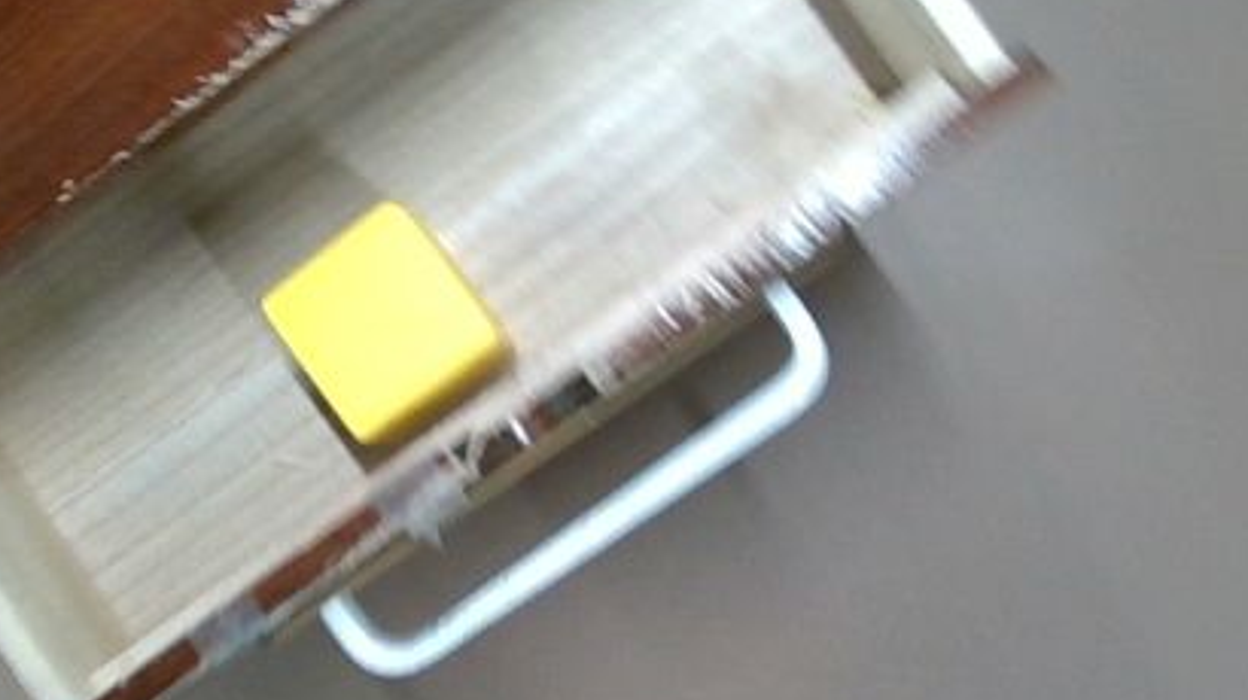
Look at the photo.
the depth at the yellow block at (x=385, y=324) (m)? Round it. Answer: 0.32
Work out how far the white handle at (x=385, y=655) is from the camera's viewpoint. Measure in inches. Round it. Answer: 13
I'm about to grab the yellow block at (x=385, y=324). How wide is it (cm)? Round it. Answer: 5
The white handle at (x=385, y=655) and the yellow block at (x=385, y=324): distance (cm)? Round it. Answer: 10
